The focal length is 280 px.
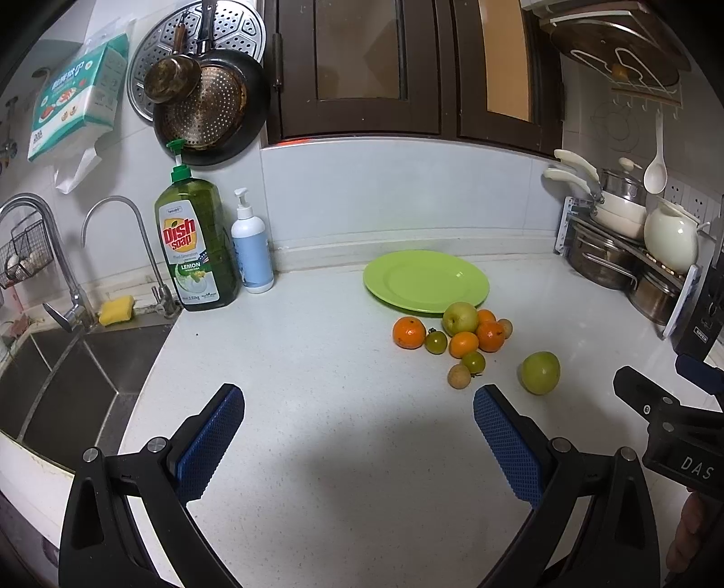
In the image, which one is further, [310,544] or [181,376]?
[181,376]

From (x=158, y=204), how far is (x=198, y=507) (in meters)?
0.407

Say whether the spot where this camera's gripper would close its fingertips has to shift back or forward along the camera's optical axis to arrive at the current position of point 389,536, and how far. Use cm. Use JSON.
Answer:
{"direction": "forward", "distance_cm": 3.1}

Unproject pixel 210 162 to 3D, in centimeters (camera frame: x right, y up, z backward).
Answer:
(-26.5, 25.9, -39.6)

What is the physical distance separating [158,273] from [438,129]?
63.8cm

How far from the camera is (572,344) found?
32.9 cm

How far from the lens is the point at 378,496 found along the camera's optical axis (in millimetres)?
194

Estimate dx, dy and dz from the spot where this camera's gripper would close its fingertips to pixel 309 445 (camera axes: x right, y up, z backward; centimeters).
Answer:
(-4.7, -9.6, -10.7)

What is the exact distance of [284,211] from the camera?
49.0 cm

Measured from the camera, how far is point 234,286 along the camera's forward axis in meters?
0.455

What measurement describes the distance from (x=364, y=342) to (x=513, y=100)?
68.2 cm

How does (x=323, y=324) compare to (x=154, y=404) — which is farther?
(x=323, y=324)

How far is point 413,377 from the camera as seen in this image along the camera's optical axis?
30.8cm

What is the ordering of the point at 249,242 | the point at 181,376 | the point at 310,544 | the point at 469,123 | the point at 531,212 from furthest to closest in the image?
1. the point at 531,212
2. the point at 469,123
3. the point at 249,242
4. the point at 181,376
5. the point at 310,544

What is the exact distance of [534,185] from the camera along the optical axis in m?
0.522

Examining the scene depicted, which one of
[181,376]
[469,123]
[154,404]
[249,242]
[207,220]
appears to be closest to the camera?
[154,404]

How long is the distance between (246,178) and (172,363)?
341 mm

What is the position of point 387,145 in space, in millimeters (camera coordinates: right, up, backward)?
(51, 297, -448)

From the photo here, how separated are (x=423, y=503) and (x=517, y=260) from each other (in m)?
0.566

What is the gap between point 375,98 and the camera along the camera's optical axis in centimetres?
44.8

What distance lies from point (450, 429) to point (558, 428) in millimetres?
128

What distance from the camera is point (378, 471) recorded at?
0.215m

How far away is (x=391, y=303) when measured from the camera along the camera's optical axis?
0.402m

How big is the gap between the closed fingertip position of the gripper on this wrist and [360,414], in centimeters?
15.7

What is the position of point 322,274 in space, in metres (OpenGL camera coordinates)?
(-0.070, 0.062, -0.524)

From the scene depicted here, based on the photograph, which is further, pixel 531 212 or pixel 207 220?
pixel 531 212

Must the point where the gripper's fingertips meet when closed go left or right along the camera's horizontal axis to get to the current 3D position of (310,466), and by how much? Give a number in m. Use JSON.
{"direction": "left", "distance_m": 0.043}
